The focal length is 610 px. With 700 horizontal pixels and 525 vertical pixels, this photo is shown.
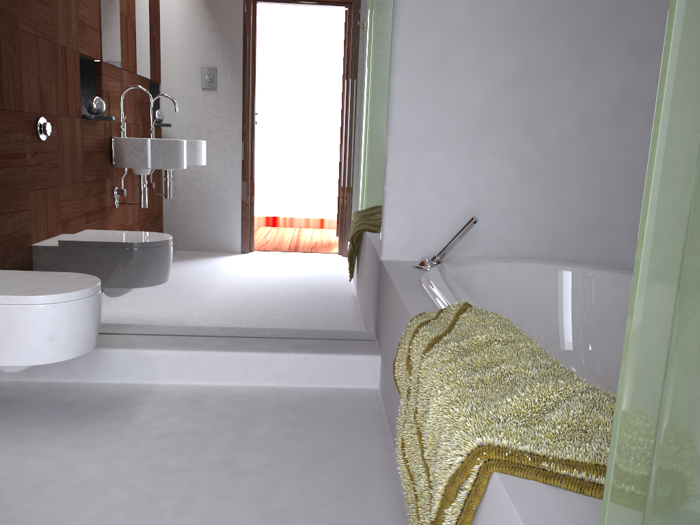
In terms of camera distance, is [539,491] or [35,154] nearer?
[539,491]

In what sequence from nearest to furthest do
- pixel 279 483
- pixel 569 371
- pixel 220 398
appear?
pixel 569 371 < pixel 279 483 < pixel 220 398

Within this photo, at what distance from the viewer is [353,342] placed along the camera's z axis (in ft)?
7.74

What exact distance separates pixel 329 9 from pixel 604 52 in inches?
40.3

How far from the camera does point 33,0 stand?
2.09 metres

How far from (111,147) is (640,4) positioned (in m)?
1.99

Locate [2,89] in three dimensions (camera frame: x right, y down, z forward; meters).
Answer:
(-1.23, -0.61, 2.14)

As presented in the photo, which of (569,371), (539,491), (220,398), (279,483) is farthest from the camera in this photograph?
(220,398)

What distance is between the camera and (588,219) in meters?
2.35

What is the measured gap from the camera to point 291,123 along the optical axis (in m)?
2.21

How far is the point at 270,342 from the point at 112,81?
1102 millimetres

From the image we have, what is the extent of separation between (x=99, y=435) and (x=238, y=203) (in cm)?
92

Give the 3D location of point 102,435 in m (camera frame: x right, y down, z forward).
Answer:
(-0.74, 0.52, 1.81)

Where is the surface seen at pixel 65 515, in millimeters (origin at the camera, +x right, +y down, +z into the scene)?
(-665, 593, 1420)

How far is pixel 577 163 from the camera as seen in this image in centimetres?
231

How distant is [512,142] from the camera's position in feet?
7.49

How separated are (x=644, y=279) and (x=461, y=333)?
787 mm

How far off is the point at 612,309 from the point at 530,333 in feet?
0.96

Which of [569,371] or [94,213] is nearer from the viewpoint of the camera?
[569,371]

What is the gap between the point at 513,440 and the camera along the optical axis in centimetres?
86

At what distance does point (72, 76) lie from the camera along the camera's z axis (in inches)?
84.2

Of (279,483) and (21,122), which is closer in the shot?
(279,483)

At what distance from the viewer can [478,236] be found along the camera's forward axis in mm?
2344
